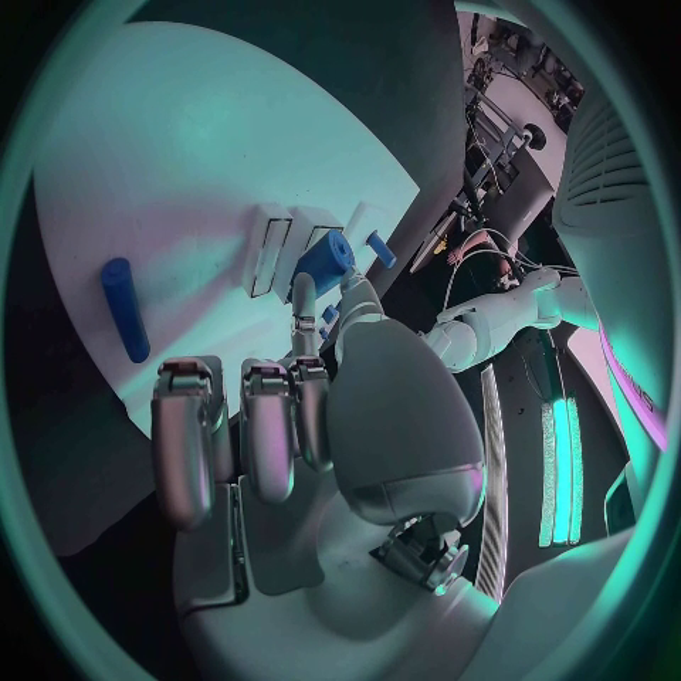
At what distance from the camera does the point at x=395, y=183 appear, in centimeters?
It's about 20 cm away.

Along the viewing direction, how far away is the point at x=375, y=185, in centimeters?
17 cm, roughly.

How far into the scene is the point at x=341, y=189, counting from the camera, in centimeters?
That's 14 cm.

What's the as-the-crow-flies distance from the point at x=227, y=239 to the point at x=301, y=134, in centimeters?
Roughly 7 cm.

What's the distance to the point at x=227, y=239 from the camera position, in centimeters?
Maybe 10 cm.

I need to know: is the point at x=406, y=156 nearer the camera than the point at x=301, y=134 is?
Nope.

